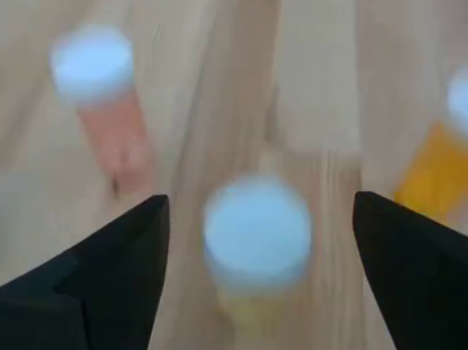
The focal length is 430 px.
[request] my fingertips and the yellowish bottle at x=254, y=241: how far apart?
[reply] 0.011 m
